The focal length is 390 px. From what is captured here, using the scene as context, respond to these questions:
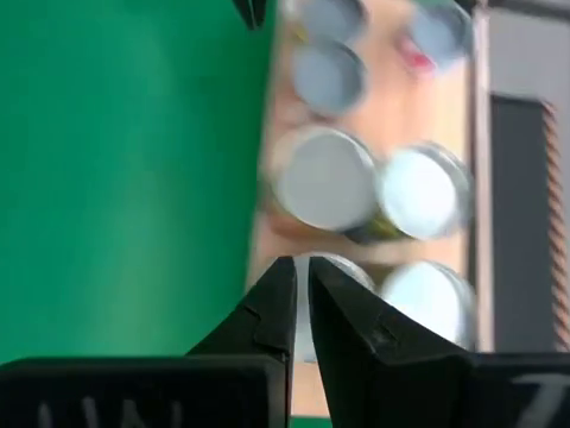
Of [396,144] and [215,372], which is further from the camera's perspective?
[396,144]

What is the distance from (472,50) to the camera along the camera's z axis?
414mm

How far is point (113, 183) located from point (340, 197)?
22.8 centimetres

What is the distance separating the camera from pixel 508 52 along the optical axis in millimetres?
1622

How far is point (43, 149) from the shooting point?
35.4 cm

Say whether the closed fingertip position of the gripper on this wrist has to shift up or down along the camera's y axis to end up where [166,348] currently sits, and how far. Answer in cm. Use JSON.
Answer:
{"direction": "down", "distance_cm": 10.6}

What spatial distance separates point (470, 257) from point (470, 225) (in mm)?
33

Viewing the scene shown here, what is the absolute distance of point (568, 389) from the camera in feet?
0.125

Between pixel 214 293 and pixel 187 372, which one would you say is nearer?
pixel 187 372

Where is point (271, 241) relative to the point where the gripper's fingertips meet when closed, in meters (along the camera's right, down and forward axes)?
(-0.019, 0.006, 0.230)

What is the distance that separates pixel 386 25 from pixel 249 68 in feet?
0.475

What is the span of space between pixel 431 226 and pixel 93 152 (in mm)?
306

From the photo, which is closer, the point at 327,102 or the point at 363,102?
the point at 327,102

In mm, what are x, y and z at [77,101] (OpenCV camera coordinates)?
(-201, -109, 367)

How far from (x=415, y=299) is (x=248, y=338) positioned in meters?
0.216

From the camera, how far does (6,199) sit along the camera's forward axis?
342mm

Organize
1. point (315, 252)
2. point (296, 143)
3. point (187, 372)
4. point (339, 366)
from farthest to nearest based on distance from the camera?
point (315, 252) → point (296, 143) → point (339, 366) → point (187, 372)

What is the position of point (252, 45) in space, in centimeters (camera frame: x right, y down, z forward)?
(-3.5, -17.9, 41.1)

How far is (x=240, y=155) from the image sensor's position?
39.1cm

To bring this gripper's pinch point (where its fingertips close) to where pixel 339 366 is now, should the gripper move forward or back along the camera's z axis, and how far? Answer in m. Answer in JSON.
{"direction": "back", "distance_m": 0.032}

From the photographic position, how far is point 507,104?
151.6 centimetres

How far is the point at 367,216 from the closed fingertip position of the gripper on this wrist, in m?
0.157

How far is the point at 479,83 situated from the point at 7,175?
1.580ft

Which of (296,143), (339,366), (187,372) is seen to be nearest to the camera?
(187,372)

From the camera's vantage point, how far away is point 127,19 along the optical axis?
15.28 inches

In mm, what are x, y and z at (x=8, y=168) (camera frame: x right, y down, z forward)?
(-256, -42, 346)

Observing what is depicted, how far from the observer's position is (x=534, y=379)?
3.7 centimetres
